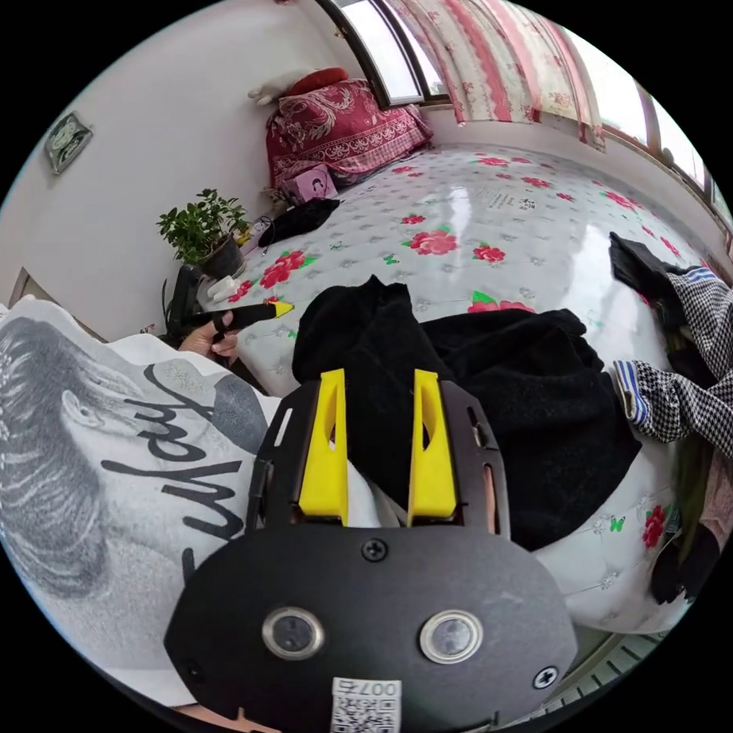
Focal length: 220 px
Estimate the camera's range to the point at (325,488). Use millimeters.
approx. 63 mm
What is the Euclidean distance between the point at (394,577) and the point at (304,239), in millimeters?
approx. 1161 mm
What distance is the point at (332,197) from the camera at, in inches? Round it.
approx. 47 in
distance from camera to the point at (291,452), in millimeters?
approx. 73 mm
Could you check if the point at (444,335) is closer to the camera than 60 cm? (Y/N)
Y
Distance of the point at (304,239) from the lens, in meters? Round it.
approx. 0.95 m
